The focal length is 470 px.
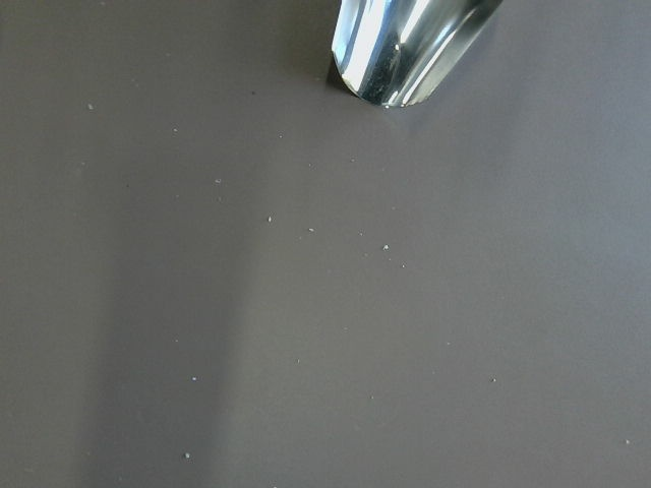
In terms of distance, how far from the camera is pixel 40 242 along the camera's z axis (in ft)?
1.04

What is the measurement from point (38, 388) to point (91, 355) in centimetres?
4.4

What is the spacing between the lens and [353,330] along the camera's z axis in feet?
1.07

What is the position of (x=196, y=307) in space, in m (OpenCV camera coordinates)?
(-0.089, 0.045, 0.323)

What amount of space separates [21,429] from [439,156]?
346mm

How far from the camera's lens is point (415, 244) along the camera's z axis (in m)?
0.32

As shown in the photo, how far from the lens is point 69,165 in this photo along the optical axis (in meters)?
0.31

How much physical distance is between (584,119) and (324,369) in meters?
0.25

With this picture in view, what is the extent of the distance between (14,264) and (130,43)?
0.551 feet

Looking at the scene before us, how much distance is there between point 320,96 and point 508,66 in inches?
4.99

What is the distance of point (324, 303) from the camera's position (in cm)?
32.5

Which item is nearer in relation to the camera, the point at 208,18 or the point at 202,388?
the point at 208,18

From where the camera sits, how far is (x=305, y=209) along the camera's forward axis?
1.047 ft

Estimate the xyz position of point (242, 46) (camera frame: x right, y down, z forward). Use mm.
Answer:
(-55, -129, 309)

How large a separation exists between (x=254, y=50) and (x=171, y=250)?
145mm

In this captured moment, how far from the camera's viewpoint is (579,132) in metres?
0.32

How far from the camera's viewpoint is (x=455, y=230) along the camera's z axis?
0.32 meters

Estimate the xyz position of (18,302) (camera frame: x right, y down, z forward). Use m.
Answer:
(-0.210, 0.041, 0.320)

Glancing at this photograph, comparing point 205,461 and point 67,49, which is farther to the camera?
point 205,461

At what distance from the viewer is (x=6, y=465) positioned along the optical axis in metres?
0.33
